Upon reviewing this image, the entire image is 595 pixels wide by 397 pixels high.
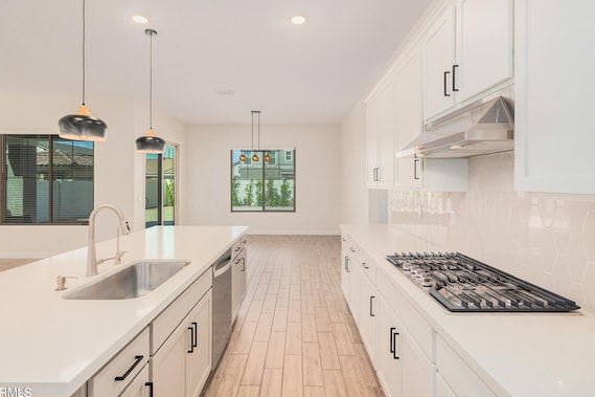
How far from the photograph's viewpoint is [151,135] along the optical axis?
3740 mm

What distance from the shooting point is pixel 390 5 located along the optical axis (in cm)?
294

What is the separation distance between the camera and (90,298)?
1.64m

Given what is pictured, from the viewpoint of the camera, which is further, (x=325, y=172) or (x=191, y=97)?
(x=325, y=172)

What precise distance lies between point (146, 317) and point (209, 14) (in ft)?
9.53

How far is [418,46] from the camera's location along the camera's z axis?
2.24 metres

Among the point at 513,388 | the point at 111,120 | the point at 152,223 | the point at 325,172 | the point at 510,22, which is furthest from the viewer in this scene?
the point at 325,172

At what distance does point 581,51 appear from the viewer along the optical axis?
932mm

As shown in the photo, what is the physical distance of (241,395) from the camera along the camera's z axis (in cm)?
221

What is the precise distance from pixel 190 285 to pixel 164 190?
6741 millimetres

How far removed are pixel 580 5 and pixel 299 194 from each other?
318 inches

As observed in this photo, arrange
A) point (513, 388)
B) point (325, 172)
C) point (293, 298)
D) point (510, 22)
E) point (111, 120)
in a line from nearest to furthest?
point (513, 388), point (510, 22), point (293, 298), point (111, 120), point (325, 172)

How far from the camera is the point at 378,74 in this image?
189 inches

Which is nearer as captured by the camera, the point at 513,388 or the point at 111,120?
the point at 513,388

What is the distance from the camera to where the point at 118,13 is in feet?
9.96

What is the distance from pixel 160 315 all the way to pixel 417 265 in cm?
142

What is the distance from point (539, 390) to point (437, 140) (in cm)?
110

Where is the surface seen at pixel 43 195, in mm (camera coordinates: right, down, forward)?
(-5061, -67, 6302)

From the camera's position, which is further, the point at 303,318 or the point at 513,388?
the point at 303,318

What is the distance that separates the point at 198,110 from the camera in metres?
7.16

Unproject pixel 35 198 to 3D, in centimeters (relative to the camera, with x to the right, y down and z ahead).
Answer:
(-522, 0, 629)

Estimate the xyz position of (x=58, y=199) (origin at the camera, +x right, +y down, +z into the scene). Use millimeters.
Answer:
(-4764, 16, 6301)

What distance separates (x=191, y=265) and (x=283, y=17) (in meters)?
2.55
